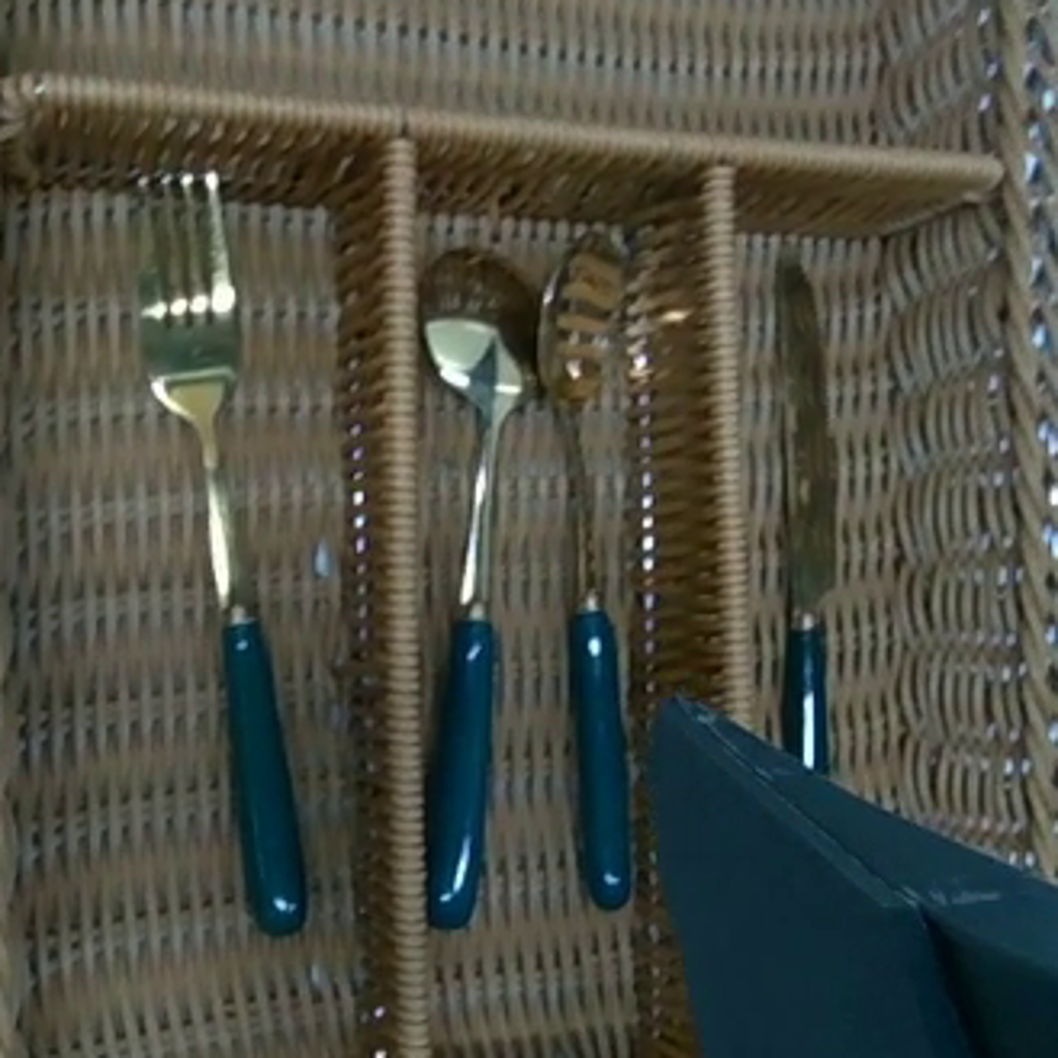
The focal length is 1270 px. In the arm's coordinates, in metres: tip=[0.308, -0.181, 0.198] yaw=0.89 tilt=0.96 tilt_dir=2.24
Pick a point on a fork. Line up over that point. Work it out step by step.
Fork: at (191, 336)
Spot straight below the gripper: (112, 675)
Offset right in the picture ~ 0.018 m
Offset up in the picture ~ 0.086 m
Picture right, in the arm's axes = (cos(yaw), sin(yaw)) = (cos(0.89), sin(0.89)) = (0.629, 0.777)
Picture up, in the arm's axes = (-sin(yaw), cos(yaw)) = (-0.777, 0.629)
Move = offset right * picture right + offset up * picture up = 0.018 * (0.629, 0.777) + 0.086 * (-0.777, 0.629) = (-0.055, 0.068) m
Target = tip + move = (0.308, -0.181) + (-0.055, 0.068) = (0.253, -0.113) m
Length of the move = sqrt((-0.055)**2 + 0.068**2) = 0.087 m
Already lined up (within 0.02 m)? 0.087 >= 0.02, so no
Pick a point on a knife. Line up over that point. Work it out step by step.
Knife: at (811, 455)
Spot straight below the gripper: (112, 675)
Offset right in the picture ~ 0.203 m
Offset up in the picture ~ 0.065 m
Picture right, in the arm's axes = (cos(yaw), sin(yaw)) = (cos(0.89), sin(0.89)) = (0.629, 0.777)
Picture up, in the arm's axes = (-sin(yaw), cos(yaw)) = (-0.777, 0.629)
Move = offset right * picture right + offset up * picture up = 0.203 * (0.629, 0.777) + 0.065 * (-0.777, 0.629) = (0.077, 0.199) m
Target = tip + move = (0.308, -0.181) + (0.077, 0.199) = (0.385, 0.018) m
Length of the move = sqrt(0.077**2 + 0.199**2) = 0.213 m
Already lined up (within 0.02 m)? 0.213 >= 0.02, so no
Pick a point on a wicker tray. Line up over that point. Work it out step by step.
Wicker tray: at (718, 24)
Spot straight below the gripper: (112, 675)
Offset right in the picture ~ 0.171 m
Offset up in the picture ~ 0.190 m
Picture right, in the arm's axes = (cos(yaw), sin(yaw)) = (cos(0.89), sin(0.89)) = (0.629, 0.777)
Picture up, in the arm's axes = (-sin(yaw), cos(yaw)) = (-0.777, 0.629)
Move = offset right * picture right + offset up * picture up = 0.171 * (0.629, 0.777) + 0.190 * (-0.777, 0.629) = (-0.040, 0.252) m
Target = tip + move = (0.308, -0.181) + (-0.040, 0.252) = (0.268, 0.071) m
Length of the move = sqrt((-0.040)**2 + 0.252**2) = 0.255 m
Already lined up (within 0.02 m)? 0.255 >= 0.02, so no
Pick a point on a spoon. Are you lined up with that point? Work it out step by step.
Spoon: at (474, 297)
Spot straight below the gripper: (112, 675)
Offset right in the picture ~ 0.094 m
Offset up in the picture ~ 0.102 m
Picture right, in the arm's axes = (cos(yaw), sin(yaw)) = (cos(0.89), sin(0.89)) = (0.629, 0.777)
Picture up, in the arm's axes = (-sin(yaw), cos(yaw)) = (-0.777, 0.629)
Move = offset right * picture right + offset up * picture up = 0.094 * (0.629, 0.777) + 0.102 * (-0.777, 0.629) = (-0.020, 0.137) m
Target = tip + move = (0.308, -0.181) + (-0.020, 0.137) = (0.288, -0.044) m
Length of the move = sqrt((-0.020)**2 + 0.137**2) = 0.138 m
Lined up (within 0.02 m)? 0.138 >= 0.02, so no
